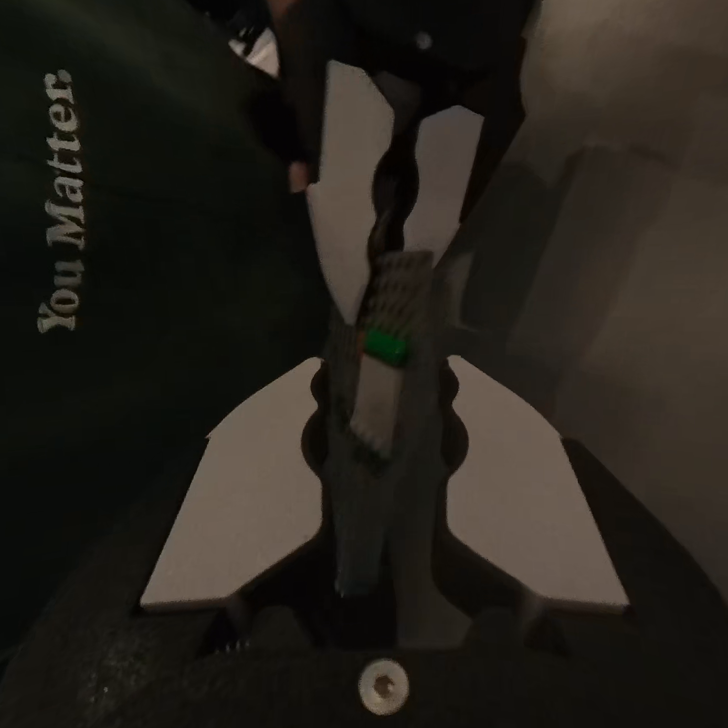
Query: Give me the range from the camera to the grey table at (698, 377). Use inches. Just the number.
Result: 5.7
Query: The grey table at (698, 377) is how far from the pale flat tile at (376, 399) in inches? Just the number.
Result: 4.5
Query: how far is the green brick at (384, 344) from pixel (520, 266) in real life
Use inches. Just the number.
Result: 4.0
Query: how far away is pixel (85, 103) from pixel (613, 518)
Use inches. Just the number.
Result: 11.1
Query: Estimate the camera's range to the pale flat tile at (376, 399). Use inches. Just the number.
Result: 6.1
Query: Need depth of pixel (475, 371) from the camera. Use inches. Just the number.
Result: 4.6
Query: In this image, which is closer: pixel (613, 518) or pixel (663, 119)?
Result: pixel (613, 518)
